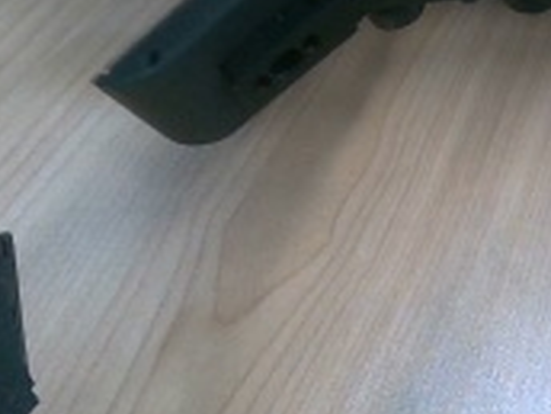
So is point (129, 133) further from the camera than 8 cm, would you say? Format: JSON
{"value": true}
